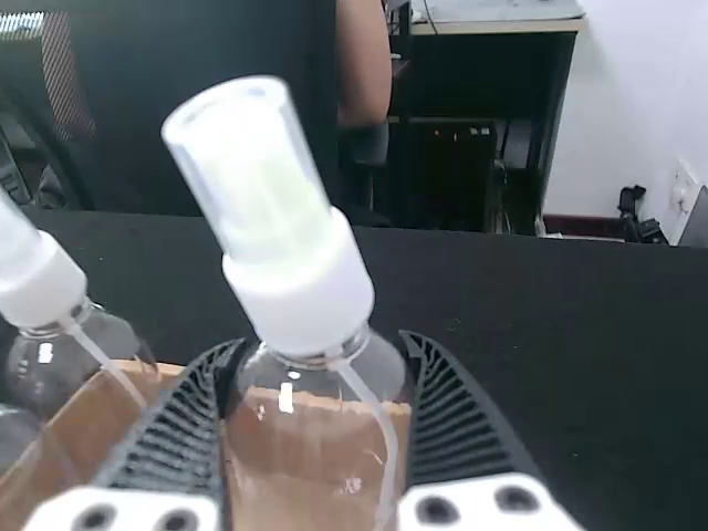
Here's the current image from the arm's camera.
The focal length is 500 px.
From where this photo was taken, how far away is point <622, 304>?
(a) 195 millimeters
(b) 283 millimeters
(b) 283 millimeters
From where this photo was taken, how far away is the bottle located at <315, 425>?
(a) 284 millimeters
(b) 109 millimeters
(c) 67 millimeters
(d) 176 millimeters
(b) 109 millimeters
From where this photo was taken, how far away is point <120, 356>?
(a) 83 millimeters
(b) 157 millimeters
(b) 157 millimeters
